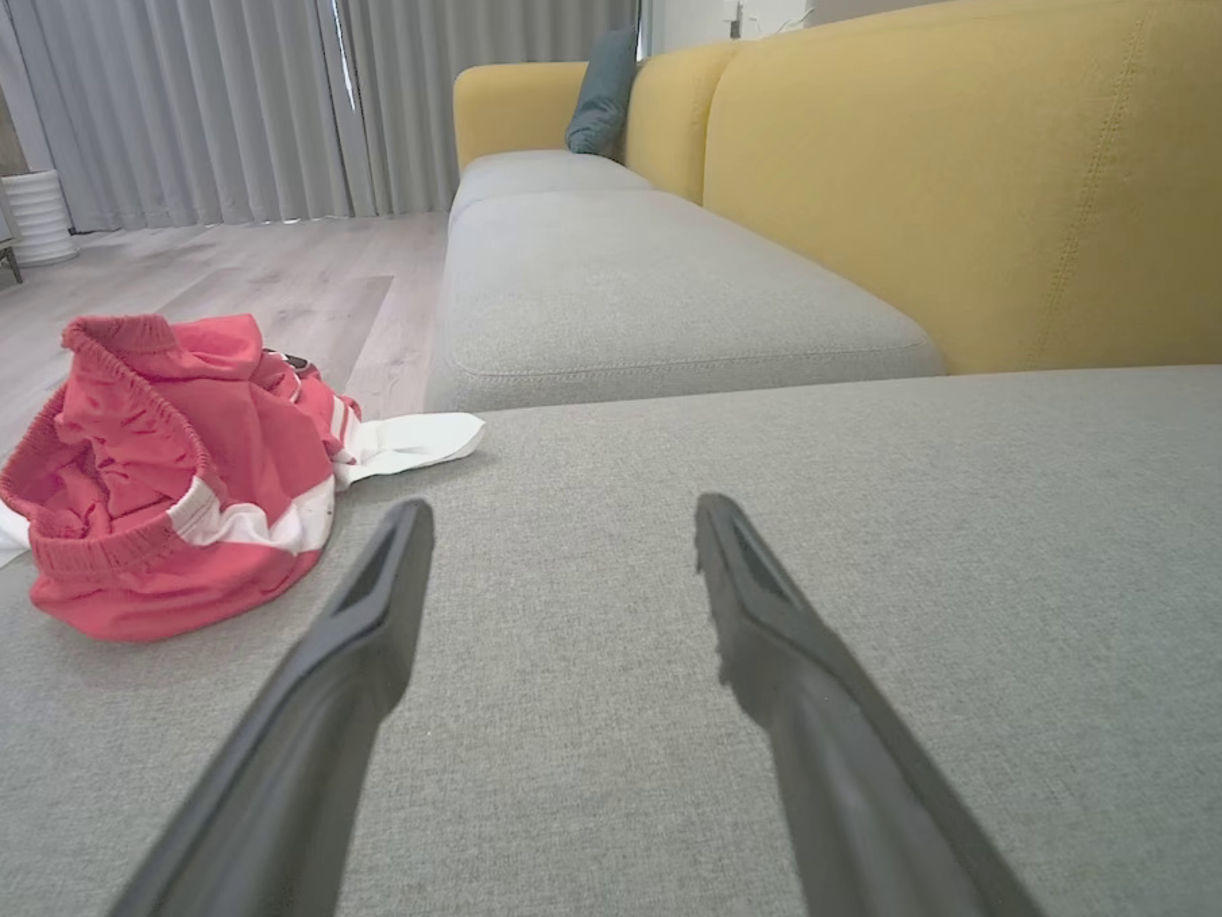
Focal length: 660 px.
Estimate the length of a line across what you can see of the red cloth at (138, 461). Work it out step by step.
True size ≈ 15.5 cm
Opposite edges: (38, 416), (321, 543)
Size in pixels = sqrt((321 - 38)^2 + (543 - 416)^2) = 310 px
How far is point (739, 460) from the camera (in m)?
0.39
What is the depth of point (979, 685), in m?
0.24
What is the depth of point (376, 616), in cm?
8.0
